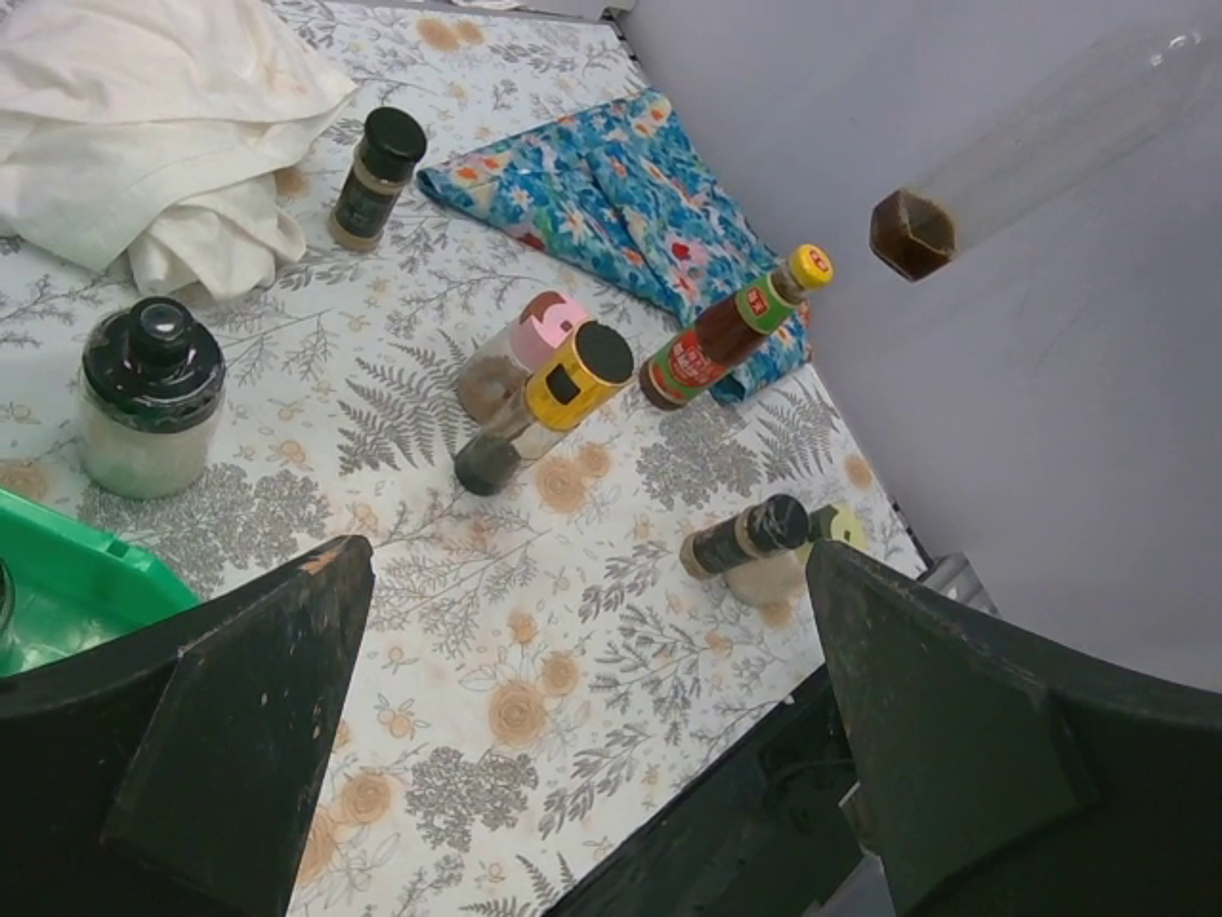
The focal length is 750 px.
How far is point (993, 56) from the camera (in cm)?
64.6
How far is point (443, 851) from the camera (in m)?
0.429
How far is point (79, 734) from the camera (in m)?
0.067
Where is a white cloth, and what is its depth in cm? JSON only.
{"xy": [155, 113], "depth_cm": 43.8}
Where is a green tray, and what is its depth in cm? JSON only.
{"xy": [86, 587], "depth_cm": 35.8}
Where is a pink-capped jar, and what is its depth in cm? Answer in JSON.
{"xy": [499, 371], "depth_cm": 51.4}
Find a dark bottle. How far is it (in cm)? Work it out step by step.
Location: (392, 148)
Opposite edges: (349, 170), (401, 189)
Span in pixels = sqrt((401 - 349)^2 + (189 - 170)^2) = 55 px
Real span ≈ 3.5 cm
Depth = focal length * real span / span in pixels = 750 * 3.5 / 55 = 47.7 cm
